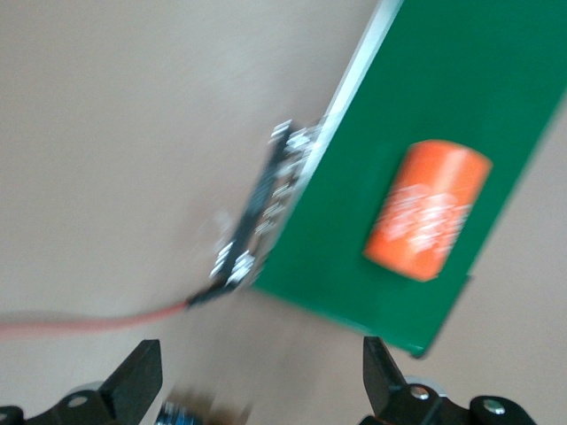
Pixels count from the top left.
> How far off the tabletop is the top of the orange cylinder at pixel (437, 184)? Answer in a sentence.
Measured up from the tabletop, the highest point of the orange cylinder at pixel (437, 184) is at 94 mm.
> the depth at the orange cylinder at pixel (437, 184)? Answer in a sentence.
Along the camera's viewing axis, the orange cylinder at pixel (437, 184) is 222 mm out.
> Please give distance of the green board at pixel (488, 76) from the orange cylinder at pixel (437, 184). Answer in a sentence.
The distance from the green board at pixel (488, 76) to the orange cylinder at pixel (437, 184) is 91 mm.
